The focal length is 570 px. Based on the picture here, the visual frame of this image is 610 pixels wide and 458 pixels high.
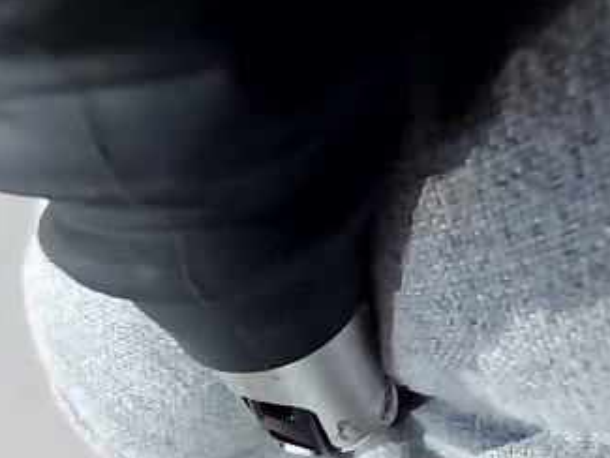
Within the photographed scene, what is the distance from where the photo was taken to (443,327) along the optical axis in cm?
7.2

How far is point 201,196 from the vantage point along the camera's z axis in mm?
61

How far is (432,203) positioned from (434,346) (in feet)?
0.067

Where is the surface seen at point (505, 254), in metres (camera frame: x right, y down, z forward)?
(0.024, 0.003, 0.065)

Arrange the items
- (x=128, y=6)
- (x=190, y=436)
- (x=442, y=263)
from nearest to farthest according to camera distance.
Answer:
(x=128, y=6) < (x=442, y=263) < (x=190, y=436)

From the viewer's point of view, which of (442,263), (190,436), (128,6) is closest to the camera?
(128,6)

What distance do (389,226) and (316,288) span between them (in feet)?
0.041

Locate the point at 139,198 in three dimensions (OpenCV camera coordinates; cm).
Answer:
(-1.6, -0.3, 6.1)

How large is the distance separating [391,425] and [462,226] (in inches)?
1.74

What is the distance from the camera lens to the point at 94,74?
2.03 inches

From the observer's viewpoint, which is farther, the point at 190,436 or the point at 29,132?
the point at 190,436

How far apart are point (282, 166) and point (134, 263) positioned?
2.2 centimetres

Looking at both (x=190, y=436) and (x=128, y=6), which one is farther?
(x=190, y=436)

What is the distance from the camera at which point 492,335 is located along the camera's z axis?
6.8 cm

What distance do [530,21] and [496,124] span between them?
11 millimetres

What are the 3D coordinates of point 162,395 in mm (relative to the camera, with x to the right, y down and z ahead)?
(-26, 31, 108)

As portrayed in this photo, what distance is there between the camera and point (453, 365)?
0.074m

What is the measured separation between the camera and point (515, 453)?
3.00 inches

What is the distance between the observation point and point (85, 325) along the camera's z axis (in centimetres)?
10.9

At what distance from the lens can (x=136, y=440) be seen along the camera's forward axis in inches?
4.51

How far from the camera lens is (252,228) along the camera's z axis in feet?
0.216

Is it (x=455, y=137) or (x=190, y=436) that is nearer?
(x=455, y=137)

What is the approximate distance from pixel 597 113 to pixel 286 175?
0.034 m
